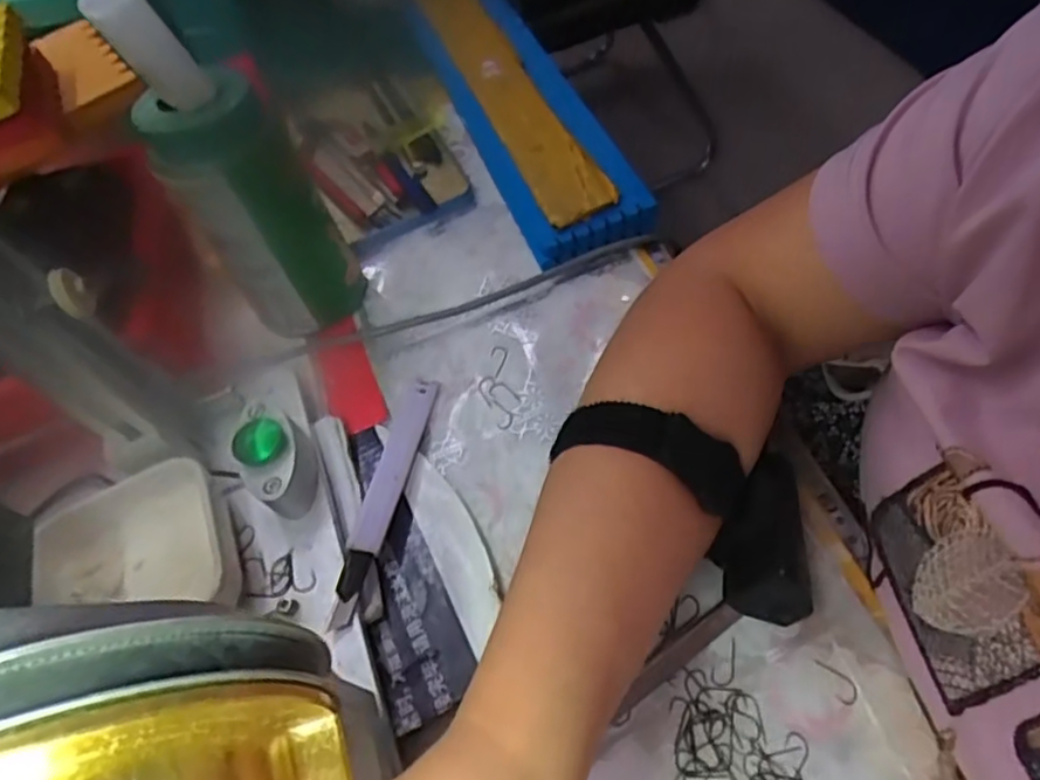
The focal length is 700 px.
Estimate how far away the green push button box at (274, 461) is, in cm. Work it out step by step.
Edges: (236, 427), (316, 497)
Physical span ≈ 5.2 cm
Apparent span = √((316 - 236)² + (497 - 427)²) = 106 px
Distance from the camera = focal length × physical span / apparent span = 700 × 5.2 / 106 = 34.3 cm
